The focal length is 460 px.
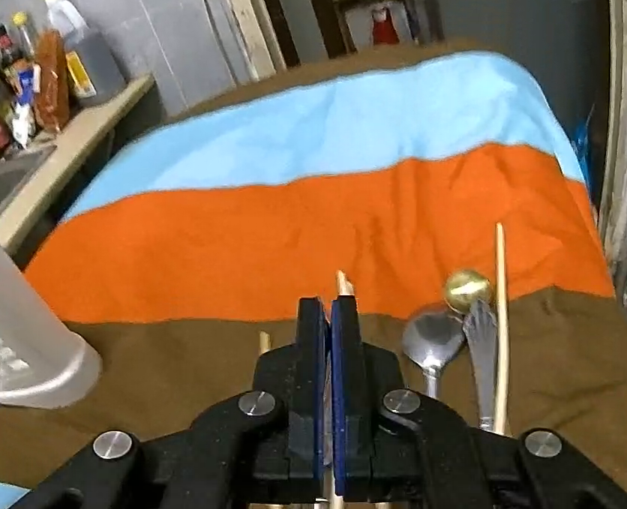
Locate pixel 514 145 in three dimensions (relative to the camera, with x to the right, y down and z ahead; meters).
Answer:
(0.169, -0.088, 0.353)

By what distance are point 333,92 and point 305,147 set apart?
8.6 centimetres

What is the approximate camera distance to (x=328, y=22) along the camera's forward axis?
185.2 centimetres

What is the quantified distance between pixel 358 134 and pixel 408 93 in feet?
0.240

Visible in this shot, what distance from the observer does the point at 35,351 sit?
272 millimetres

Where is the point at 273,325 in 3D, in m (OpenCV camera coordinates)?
(-0.026, 0.046, 0.296)

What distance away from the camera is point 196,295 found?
33.8 centimetres

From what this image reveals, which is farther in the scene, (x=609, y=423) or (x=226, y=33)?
(x=226, y=33)

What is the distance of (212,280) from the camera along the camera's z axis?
1.131 feet

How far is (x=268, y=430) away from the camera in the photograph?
3.18 inches

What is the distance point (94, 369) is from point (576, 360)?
317 mm

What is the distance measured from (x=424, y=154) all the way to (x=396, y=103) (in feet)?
0.274

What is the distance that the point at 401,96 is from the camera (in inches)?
17.10

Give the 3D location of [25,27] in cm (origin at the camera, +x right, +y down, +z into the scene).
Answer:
(-62.2, -46.0, 75.2)

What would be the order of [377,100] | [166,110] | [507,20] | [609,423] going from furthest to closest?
[507,20], [166,110], [377,100], [609,423]

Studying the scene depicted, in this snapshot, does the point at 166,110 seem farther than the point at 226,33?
Yes

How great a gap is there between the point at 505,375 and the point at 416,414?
16.0cm

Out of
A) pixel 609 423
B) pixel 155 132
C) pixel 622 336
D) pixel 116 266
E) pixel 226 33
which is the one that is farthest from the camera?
pixel 226 33

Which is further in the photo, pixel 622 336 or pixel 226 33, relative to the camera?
pixel 226 33

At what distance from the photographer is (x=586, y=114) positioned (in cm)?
111.3

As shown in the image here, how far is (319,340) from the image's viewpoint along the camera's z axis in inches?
4.13

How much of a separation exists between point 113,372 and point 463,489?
30.1cm

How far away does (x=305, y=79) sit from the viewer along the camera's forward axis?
510 mm
